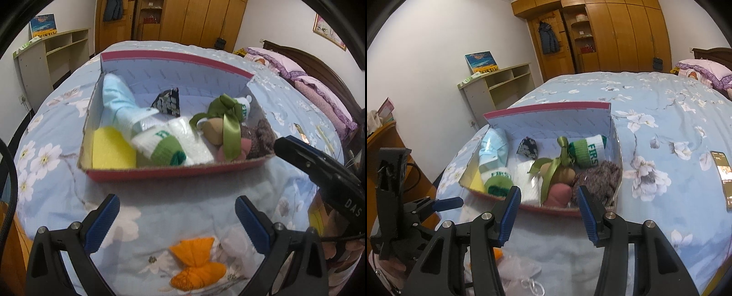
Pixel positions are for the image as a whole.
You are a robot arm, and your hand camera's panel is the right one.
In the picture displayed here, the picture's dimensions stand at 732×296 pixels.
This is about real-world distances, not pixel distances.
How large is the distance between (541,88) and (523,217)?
0.873 m

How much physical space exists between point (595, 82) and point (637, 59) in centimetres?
224.8

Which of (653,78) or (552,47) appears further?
(552,47)

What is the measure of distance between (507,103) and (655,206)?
7.292ft

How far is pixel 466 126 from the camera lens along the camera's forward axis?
4.584ft

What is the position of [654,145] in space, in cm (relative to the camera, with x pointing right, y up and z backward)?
(20.5, 1.4, -21.9)

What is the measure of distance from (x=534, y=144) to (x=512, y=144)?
0.277 feet

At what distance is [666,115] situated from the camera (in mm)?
314

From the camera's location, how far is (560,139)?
0.706 feet

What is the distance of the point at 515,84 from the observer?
6.976ft

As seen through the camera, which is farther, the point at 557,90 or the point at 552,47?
the point at 552,47

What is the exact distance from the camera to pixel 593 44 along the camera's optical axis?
2.239 m

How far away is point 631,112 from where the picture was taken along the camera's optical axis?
35.1 centimetres

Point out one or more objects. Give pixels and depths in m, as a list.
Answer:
- floral bedspread (663, 109): 0.343 m

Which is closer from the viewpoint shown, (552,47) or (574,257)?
(574,257)

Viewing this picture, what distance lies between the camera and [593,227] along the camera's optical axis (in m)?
0.071

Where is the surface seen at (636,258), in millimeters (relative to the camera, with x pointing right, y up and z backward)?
(50, -61, -52)

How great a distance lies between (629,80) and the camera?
0.748m
